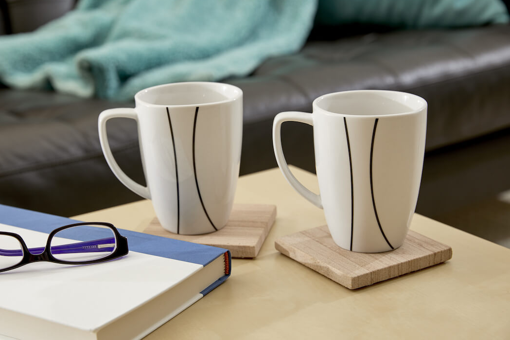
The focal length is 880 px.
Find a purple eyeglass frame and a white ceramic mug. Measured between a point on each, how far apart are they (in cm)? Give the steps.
Purple eyeglass frame: pixel (26, 250), depth ≈ 64.0 cm
White ceramic mug: pixel (364, 164), depth ≈ 64.4 cm
Difference across the image ≈ 25.5 cm
Depth difference = 64.4 - 64.0 = 0.4 cm
Distance = sqrt(difference across the image^2 + depth difference^2) = sqrt(25.5^2 + 0.4^2) = 25.5 cm
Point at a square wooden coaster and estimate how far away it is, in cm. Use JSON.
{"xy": [360, 263], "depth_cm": 66.6}
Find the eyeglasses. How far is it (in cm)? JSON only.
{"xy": [17, 250], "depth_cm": 65.9}
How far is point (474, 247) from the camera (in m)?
0.713
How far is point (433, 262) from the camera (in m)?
0.681
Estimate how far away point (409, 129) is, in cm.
63.9
